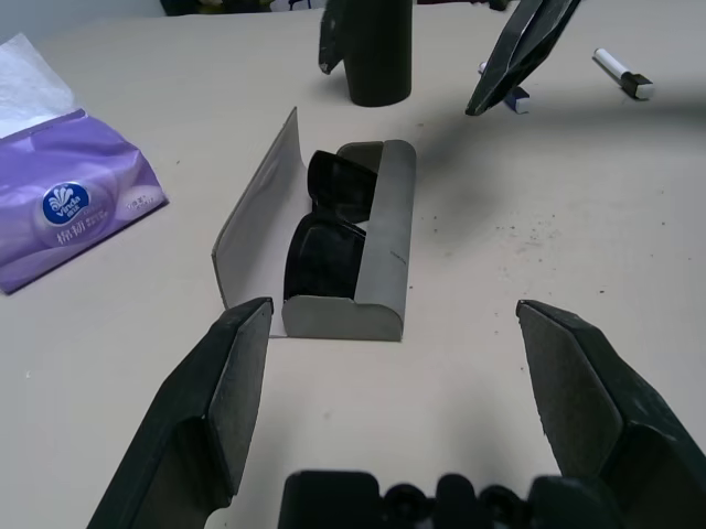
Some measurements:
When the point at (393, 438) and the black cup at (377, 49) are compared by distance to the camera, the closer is the point at (393, 438).
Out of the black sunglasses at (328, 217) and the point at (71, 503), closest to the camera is the point at (71, 503).
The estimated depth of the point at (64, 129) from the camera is 286 mm.
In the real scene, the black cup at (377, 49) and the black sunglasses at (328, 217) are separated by 206 mm, point to point.
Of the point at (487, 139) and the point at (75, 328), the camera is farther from the point at (487, 139).
